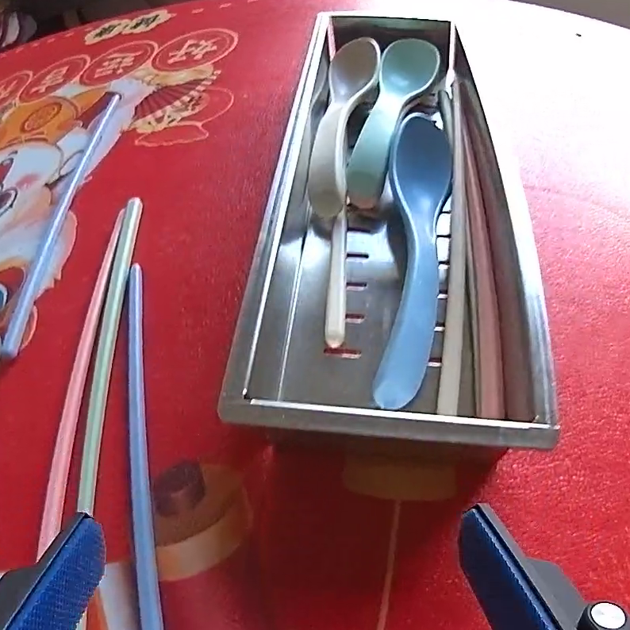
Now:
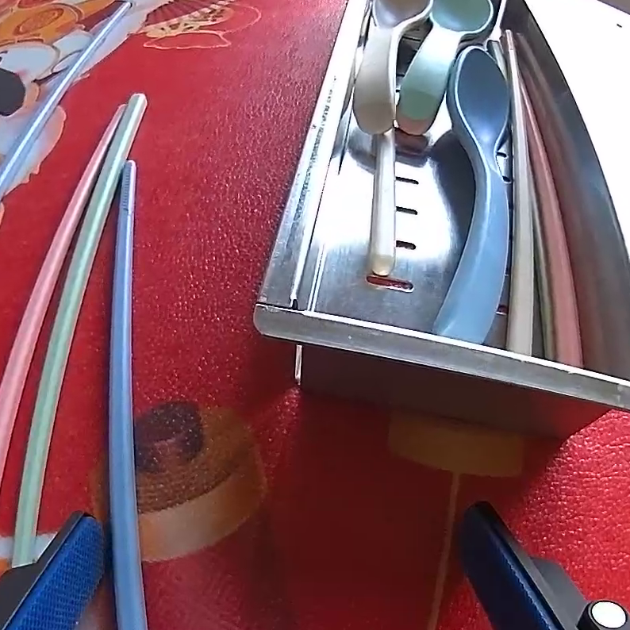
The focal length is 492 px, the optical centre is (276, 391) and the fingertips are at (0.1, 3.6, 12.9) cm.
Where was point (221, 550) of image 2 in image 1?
[221, 568]
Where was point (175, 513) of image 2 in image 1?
[187, 544]
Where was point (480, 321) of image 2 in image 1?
[408, 380]
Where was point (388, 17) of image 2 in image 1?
[341, 89]
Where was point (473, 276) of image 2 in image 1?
[398, 346]
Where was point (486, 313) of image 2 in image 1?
[415, 370]
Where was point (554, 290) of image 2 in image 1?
[481, 335]
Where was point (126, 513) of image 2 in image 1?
[151, 546]
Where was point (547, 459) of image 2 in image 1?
[478, 483]
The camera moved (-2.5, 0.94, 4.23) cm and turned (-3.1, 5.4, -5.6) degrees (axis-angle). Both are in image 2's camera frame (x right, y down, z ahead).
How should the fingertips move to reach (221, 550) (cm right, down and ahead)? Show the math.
Same point in image 1: (221, 568)
Lens distortion: small
Corrected for the turn = (221, 568) rotated by (3.1, -5.4, 5.6) degrees = (159, 533)
Shift in x = 159 - 221 = -62 px
Pixels from centre = 159 - 276 = -117 px
Depth = (focal length · move right - pixels from centre · move ahead) / shift = (492 · (-2.5) - (-117) · 4.23) / (-62) = (-1230 - (-494.91)) / (-62) = -735.09 / (-62) = 11.9 cm
Right of the camera ≈ -1.4 cm
Down from the camera ≈ 4.0 cm
Offset = (right, down, depth) - fingertips = (-1.4, 4.0, 11.9) - (0.1, 3.6, 12.9) = (-1.5, 0.4, -1.0) cm
Between the fingers? yes
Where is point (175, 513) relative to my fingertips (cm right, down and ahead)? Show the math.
Same point in image 1: (187, 544)
Lens distortion: small
Corrected for the turn = (187, 544) rotated by (3.1, -5.4, 5.6) degrees = (126, 507)
Shift in x = 126 - 175 = -49 px
Pixels from centre = 126 - 276 = -150 px
Depth = (focal length · move right - pixels from centre · move ahead) / shift = (492 · (-2.5) - (-150) · 4.23) / (-49) = (-1230 - (-634.5)) / (-49) = -595.5 / (-49) = 12.2 cm
Right of the camera ≈ -2.6 cm
Down from the camera ≈ 3.1 cm
Offset = (right, down, depth) - fingertips = (-2.6, 3.1, 12.2) - (0.1, 3.6, 12.9) = (-2.7, -0.5, -0.7) cm
Between the fingers? maybe
